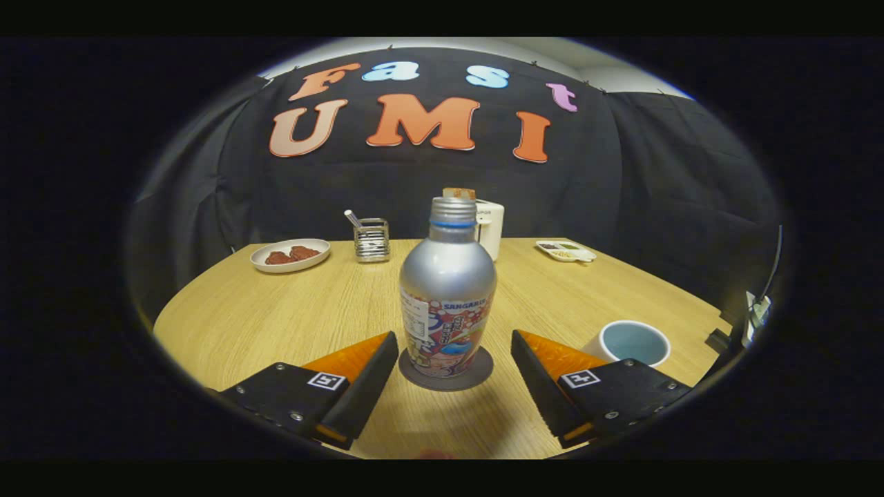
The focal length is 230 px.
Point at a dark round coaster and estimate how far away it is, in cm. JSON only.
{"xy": [446, 376], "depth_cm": 20.5}
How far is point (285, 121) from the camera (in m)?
0.564
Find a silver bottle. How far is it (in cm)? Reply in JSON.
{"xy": [447, 293], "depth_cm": 15.2}
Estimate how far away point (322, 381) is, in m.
0.075
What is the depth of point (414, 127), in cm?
70.2
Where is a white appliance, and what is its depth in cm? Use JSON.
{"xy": [489, 226], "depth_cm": 50.0}
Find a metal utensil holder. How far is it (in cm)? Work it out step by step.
Pixel: (371, 240)
Opposite edges: (354, 241), (389, 239)
Span in the image = sqrt((389 - 354)^2 + (241 - 239)^2) = 35 px
Physical span ≈ 8.6 cm
Distance = focal length * physical span / span in the image = 230 * 8.6 / 35 = 56.5 cm
